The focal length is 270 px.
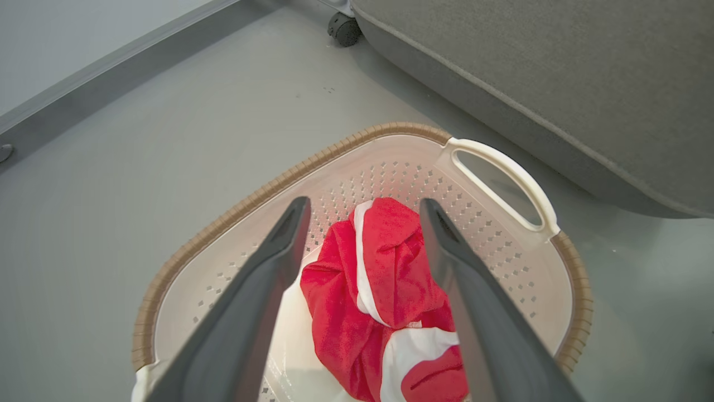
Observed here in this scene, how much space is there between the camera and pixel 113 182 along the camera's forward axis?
0.386 metres

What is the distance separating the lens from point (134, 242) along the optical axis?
0.348m

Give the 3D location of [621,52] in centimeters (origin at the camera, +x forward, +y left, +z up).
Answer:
(21.4, -21.7, 11.5)

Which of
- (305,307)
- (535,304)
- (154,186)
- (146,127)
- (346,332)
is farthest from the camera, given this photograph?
(146,127)

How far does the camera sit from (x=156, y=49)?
1.490 feet

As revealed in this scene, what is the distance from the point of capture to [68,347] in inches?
11.40

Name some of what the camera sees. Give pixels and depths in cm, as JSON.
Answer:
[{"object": "basket", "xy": [580, 301], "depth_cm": 18.8}, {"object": "red clothing", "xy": [390, 268], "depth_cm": 25.3}, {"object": "seat", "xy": [558, 85], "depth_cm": 26.4}]

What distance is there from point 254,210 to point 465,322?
18.9cm

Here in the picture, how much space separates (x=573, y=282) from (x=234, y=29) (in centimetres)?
67.7

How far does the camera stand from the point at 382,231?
270 mm

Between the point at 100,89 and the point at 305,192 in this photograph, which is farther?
the point at 100,89

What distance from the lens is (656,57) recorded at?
0.200m

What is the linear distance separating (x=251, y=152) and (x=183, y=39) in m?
0.283

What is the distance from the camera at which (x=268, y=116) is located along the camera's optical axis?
0.451 metres

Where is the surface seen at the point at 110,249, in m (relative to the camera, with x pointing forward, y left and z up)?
(0.342, 0.322, -0.075)

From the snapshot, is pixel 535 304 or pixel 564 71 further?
pixel 564 71

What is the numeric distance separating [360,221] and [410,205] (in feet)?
0.222

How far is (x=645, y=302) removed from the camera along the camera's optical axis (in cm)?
33.3
